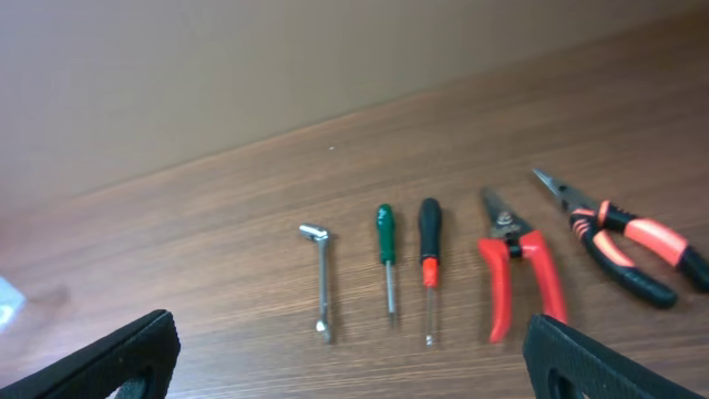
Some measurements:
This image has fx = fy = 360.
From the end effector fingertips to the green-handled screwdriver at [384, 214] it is 262 mm.
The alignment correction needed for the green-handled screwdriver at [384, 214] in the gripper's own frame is 31 mm right and 90 mm down.
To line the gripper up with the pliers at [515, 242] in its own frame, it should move 132 mm right and 82 mm down.
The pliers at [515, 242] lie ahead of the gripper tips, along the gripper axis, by 178 mm.
